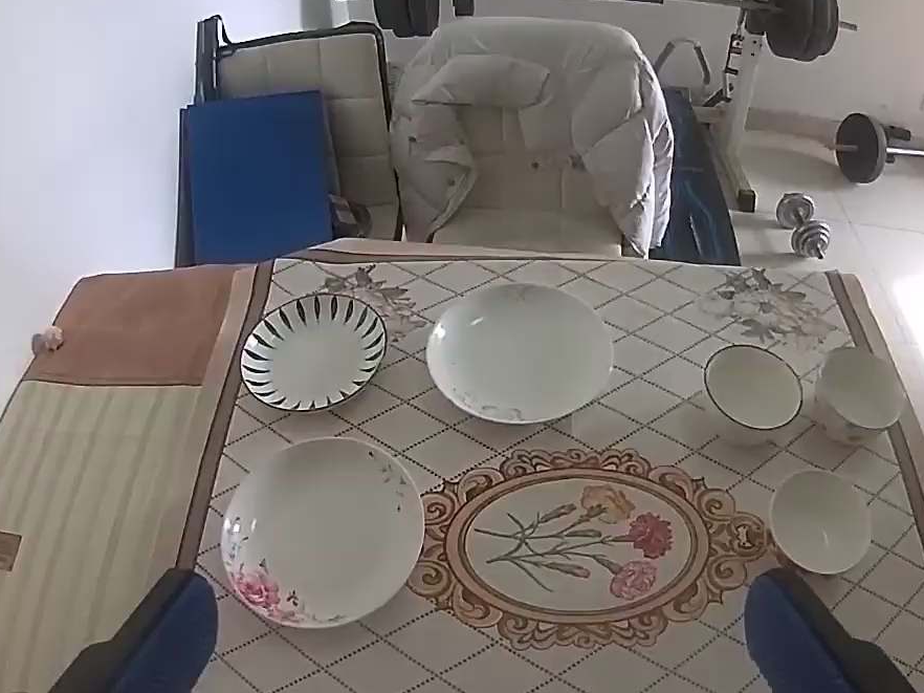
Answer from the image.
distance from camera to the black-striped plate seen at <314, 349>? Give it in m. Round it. About 0.78 m.
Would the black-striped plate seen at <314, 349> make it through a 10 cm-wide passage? No.
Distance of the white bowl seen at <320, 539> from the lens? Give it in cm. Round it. About 61 cm.
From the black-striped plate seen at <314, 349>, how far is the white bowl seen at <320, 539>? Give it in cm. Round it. About 26 cm.
